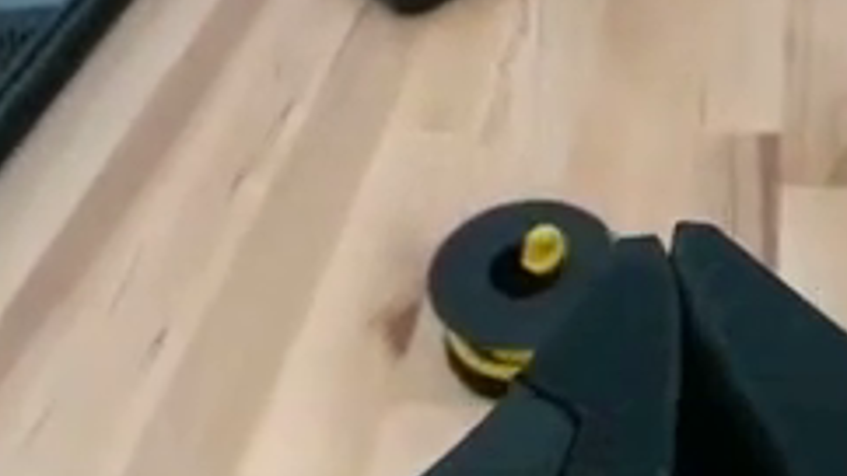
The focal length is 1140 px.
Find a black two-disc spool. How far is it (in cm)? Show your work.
Position in the image: (519, 257)
Endpoints: (445, 353), (566, 203)
Span in pixels = sqrt((566 - 445)^2 + (353 - 203)^2) = 193 px
Real span ≈ 6.8 cm
Distance from the camera = focal length * real span / span in pixels = 1140 * 6.8 / 193 = 40.2 cm
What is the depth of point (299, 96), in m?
0.547
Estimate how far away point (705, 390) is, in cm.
8.3
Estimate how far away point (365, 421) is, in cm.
39.5
